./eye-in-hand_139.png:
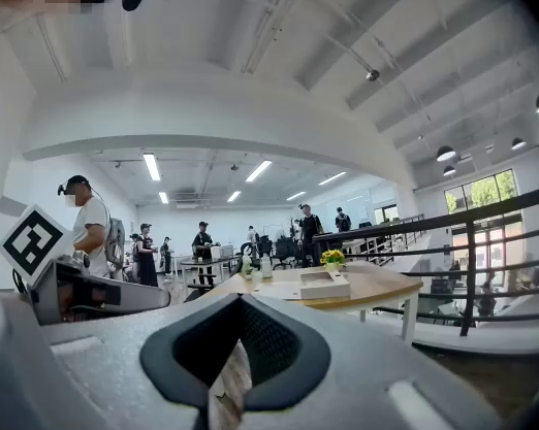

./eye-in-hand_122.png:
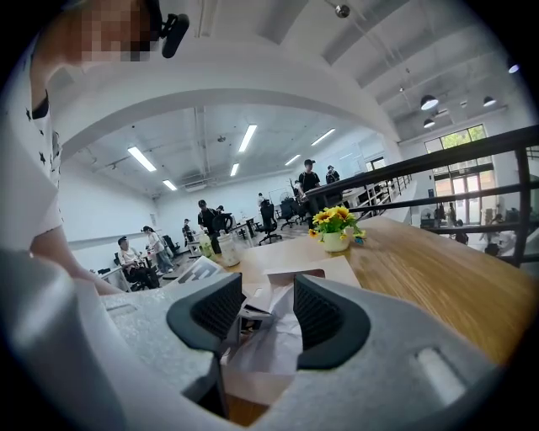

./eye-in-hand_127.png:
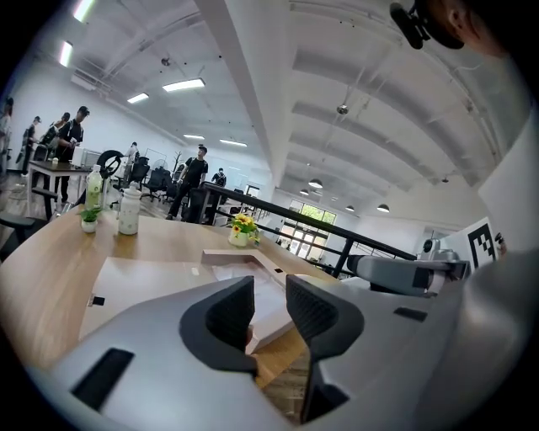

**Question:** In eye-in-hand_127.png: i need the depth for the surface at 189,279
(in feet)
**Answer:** Approx. 1.0 feet.

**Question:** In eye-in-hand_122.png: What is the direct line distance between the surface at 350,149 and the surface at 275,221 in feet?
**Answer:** Approx. 13.5 feet.

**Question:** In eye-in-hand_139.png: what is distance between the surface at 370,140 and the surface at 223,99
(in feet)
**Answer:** Approx. 11.6 feet.

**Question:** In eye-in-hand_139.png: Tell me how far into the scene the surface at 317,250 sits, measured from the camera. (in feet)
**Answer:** Approx. 6.4 feet.

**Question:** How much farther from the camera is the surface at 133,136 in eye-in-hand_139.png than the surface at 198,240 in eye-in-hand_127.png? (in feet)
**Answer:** 1.7 feet.

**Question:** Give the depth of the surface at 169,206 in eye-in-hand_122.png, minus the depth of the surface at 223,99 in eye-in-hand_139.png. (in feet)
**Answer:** 11.4 feet.

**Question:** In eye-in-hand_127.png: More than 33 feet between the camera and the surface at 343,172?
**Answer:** No.

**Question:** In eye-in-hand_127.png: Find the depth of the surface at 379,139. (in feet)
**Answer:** Approx. 8.4 feet.

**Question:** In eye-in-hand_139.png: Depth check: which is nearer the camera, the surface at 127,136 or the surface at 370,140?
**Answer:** The surface at 127,136.

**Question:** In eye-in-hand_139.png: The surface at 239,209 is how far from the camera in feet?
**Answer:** Approx. 19.7 feet.

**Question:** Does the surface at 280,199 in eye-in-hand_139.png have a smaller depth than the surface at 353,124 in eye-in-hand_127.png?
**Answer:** No.

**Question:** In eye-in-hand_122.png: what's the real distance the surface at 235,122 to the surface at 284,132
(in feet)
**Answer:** Approx. 6.4 feet.

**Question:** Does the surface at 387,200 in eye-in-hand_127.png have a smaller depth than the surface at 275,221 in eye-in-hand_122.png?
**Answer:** No.

